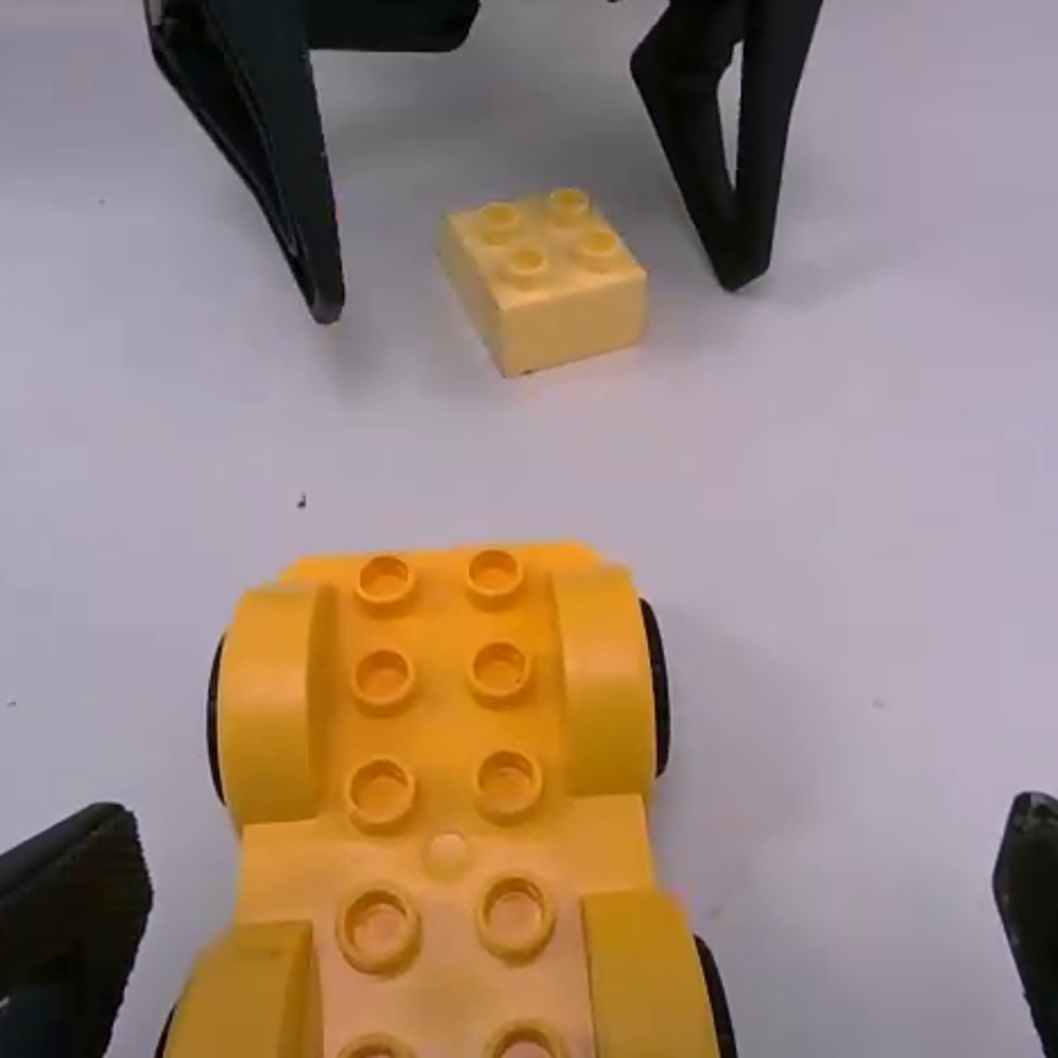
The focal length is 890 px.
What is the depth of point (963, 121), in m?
0.262
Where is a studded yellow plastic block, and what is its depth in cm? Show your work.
Position in the image: (547, 277)
Opposite edges: (463, 300), (632, 256)
Size in pixels = √((632 − 463)² + (300 − 256)²) = 175 px
Actual size ≈ 3.8 cm
Distance = focal length × actual size / size in pixels = 890 × 3.8 / 175 = 19.3 cm
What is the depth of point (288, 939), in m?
0.099
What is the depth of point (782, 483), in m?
0.175
